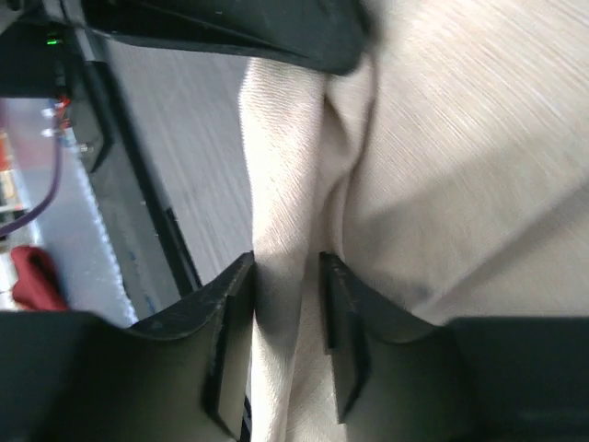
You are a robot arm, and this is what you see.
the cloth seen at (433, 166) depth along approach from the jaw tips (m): 0.008
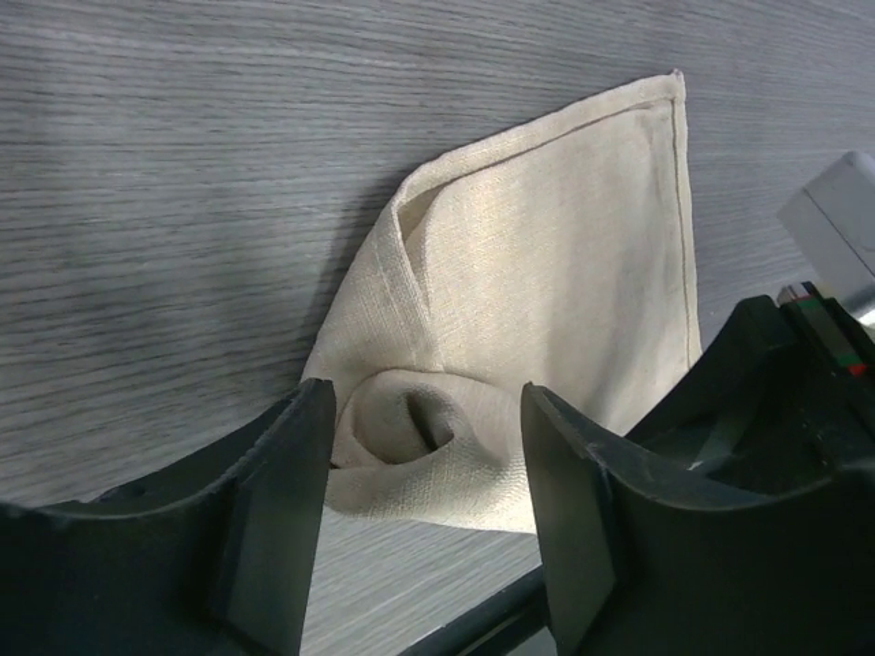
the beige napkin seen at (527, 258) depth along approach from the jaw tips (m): 0.077
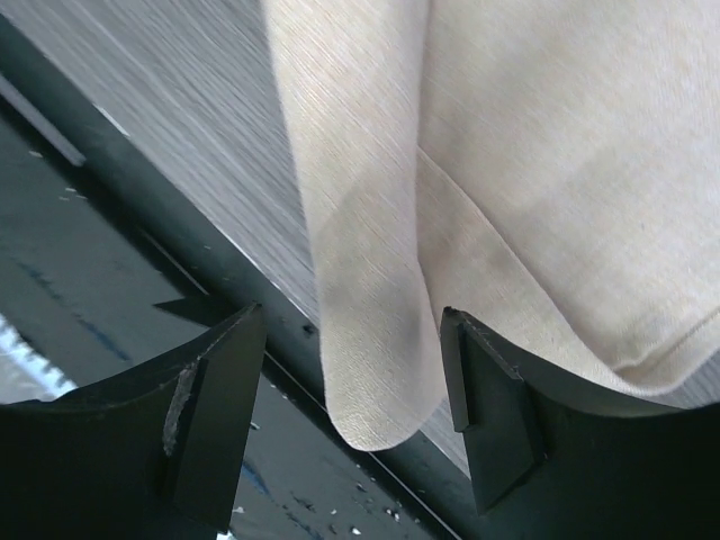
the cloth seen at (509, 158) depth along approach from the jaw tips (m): 0.050
